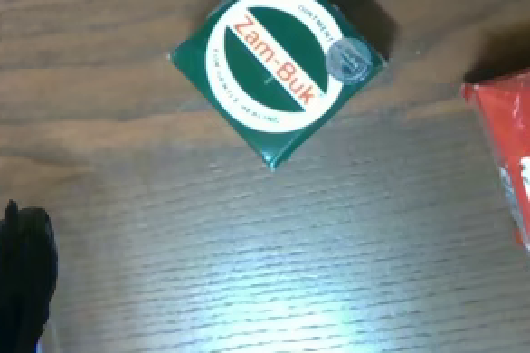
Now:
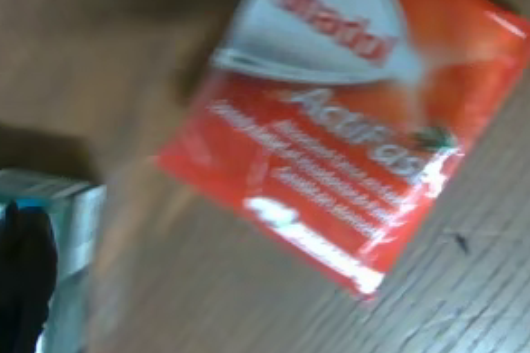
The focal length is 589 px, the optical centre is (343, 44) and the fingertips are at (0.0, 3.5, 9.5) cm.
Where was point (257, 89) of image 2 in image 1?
out of view
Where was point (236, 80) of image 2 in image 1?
out of view
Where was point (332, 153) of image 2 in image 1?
out of view
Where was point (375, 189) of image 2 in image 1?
out of view
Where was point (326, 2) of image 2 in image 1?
out of view
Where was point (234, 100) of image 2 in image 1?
out of view
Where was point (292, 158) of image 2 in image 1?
out of view
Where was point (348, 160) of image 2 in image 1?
out of view
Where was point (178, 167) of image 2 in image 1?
[489, 103]
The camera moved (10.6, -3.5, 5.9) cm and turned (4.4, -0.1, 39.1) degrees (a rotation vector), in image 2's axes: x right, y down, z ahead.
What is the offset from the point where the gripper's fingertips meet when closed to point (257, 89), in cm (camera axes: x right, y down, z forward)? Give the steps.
Match in image 1: out of view, so can't triangulate
Depth by eye ≈ 15.1 cm
Right of the camera = (x − centre x) × depth ÷ focal length = (257 − 343) × 15.1 ÷ 589 = -2.2 cm
Down from the camera = (y − centre y) × depth ÷ focal length = (89 − 44) × 15.1 ÷ 589 = 1.2 cm
Offset = (right, down, depth) − fingertips = (-2.2, 1.2, 15.1) − (0.0, 3.5, 9.5) = (-2.2, -2.3, 5.6) cm
If I closed now, would that point be between the fingertips? no
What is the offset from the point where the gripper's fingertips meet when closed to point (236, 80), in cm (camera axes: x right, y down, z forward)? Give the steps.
Match in image 1: out of view, so can't triangulate
Depth by eye ≈ 15.2 cm
Right of the camera = (x − centre x) × depth ÷ focal length = (236 − 343) × 15.2 ÷ 589 = -2.8 cm
Down from the camera = (y − centre y) × depth ÷ focal length = (80 − 44) × 15.2 ÷ 589 = 0.9 cm
Offset = (right, down, depth) − fingertips = (-2.8, 0.9, 15.2) − (0.0, 3.5, 9.5) = (-2.8, -2.6, 5.7) cm
If I closed now, would that point be between the fingertips? no
